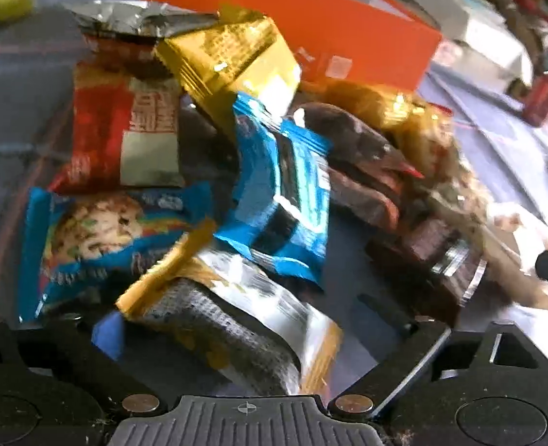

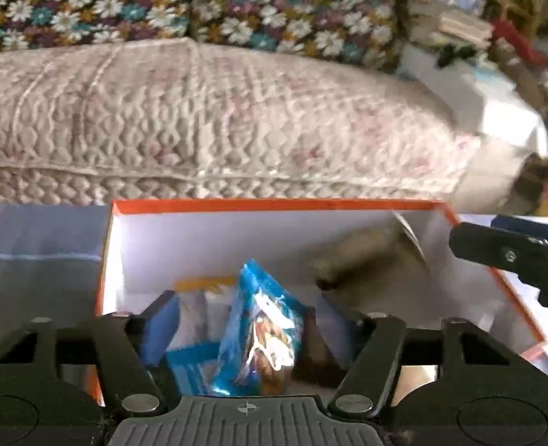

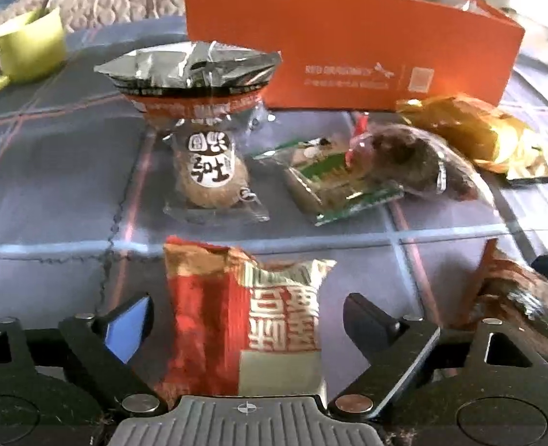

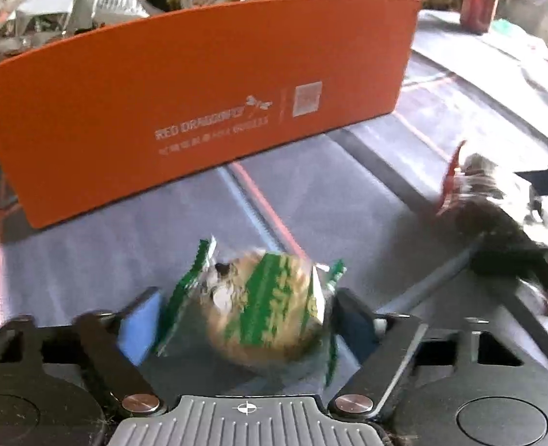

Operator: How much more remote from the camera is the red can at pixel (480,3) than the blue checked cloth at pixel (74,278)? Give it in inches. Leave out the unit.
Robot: 13.1
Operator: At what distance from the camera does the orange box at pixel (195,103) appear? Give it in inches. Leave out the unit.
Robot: 7.3
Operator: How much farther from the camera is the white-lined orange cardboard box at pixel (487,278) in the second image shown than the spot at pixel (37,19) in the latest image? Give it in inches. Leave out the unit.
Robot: 5.1
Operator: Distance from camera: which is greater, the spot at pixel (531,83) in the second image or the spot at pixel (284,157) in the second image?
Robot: spot at pixel (531,83) in the second image
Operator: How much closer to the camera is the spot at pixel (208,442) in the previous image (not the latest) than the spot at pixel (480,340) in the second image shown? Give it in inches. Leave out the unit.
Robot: 1.2
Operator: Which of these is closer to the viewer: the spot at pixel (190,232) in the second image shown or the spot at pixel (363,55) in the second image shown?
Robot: spot at pixel (190,232) in the second image shown
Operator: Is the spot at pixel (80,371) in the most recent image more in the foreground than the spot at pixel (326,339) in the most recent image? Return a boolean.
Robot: true
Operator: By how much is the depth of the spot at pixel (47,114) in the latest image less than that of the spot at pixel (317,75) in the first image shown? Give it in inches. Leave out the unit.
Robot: 7.0
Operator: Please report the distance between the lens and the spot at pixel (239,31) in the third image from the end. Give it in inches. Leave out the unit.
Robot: 40.5
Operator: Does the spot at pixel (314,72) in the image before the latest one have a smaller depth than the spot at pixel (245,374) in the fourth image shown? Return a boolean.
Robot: false
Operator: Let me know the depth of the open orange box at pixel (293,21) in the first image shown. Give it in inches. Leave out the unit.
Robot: 10.8
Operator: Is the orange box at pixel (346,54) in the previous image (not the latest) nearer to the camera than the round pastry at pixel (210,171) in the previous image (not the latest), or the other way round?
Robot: round pastry
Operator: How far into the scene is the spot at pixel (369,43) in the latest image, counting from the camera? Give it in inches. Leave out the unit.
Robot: 8.6
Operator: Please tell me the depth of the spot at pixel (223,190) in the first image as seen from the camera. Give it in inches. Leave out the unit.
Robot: 8.5
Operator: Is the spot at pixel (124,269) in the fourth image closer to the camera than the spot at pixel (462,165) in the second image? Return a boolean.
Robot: true
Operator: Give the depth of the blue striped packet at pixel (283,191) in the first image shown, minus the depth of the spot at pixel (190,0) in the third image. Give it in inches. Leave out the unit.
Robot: -1.6
